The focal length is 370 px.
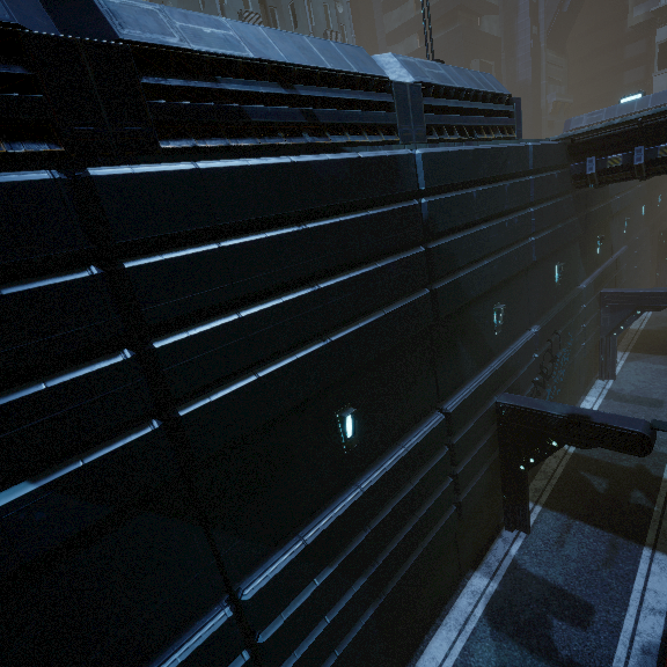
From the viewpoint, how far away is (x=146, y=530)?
15.3 feet

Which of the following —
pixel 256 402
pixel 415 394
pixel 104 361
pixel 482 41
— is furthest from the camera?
pixel 482 41

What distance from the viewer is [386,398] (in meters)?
7.78

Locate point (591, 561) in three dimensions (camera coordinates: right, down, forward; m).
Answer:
(7.64, 6.75, 10.85)

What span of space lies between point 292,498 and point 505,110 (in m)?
11.9

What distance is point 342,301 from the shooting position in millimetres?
6373

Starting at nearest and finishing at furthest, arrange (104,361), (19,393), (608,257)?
1. (19,393)
2. (104,361)
3. (608,257)

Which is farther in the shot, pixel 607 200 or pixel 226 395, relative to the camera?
pixel 607 200

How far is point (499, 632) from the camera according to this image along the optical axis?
31.3 ft

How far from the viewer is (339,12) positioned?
25.6m

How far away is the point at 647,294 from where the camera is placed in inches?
679

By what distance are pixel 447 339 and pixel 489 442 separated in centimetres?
400

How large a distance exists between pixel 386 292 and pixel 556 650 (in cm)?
984

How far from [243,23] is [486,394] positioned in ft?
32.8

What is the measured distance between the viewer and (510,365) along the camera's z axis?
11.6 m

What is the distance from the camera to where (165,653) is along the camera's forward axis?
494 cm

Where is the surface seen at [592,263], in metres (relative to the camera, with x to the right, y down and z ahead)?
(12.48, -3.37, 17.89)

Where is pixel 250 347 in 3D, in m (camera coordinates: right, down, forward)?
(-1.17, 0.21, 5.22)

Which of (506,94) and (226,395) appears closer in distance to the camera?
(226,395)

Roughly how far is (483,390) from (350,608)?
634 centimetres

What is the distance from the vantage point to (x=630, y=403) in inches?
689

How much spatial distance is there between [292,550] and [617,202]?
75.3 ft

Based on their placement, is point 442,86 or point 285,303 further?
point 442,86
